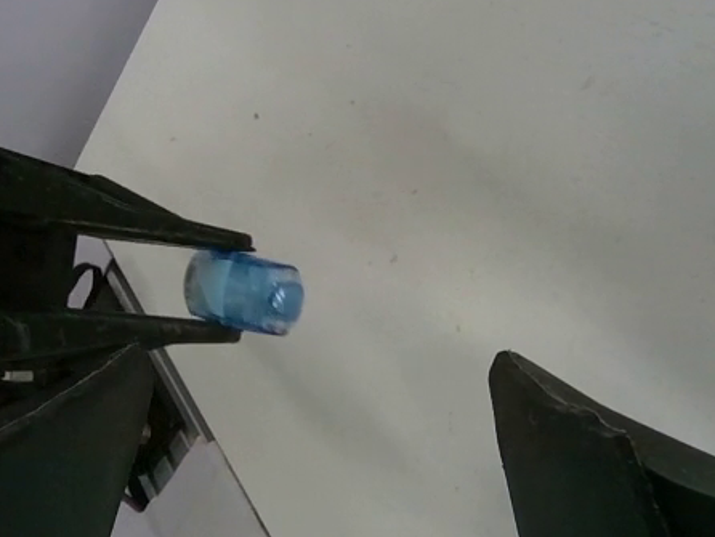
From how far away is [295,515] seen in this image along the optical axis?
1.365 feet

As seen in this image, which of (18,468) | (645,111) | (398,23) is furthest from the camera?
(398,23)

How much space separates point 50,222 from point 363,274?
9.85 inches

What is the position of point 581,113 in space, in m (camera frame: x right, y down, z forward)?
(0.121, -0.084, 0.343)

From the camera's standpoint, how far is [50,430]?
0.323ft

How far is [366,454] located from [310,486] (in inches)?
2.06

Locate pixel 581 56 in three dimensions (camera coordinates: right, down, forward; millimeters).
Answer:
(123, -116, 349)

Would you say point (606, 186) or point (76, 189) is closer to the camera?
point (76, 189)

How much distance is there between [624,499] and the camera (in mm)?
80

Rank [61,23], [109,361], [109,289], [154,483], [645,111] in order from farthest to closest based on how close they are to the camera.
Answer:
[61,23]
[109,289]
[154,483]
[645,111]
[109,361]

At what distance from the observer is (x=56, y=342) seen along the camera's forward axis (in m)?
0.19

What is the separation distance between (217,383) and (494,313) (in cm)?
24.4

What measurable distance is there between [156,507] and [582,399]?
0.49 meters

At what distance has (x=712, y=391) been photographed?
0.28 metres

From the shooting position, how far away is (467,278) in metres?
0.37

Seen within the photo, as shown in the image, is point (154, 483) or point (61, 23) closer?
point (154, 483)

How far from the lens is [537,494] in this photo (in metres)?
0.12

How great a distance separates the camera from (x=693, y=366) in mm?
285

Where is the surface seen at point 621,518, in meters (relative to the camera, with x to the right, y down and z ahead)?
(0.034, 0.033, 0.080)

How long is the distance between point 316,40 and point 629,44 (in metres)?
0.24

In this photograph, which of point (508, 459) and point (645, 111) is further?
point (645, 111)

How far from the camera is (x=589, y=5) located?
0.35m

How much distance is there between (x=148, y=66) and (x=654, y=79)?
514 mm
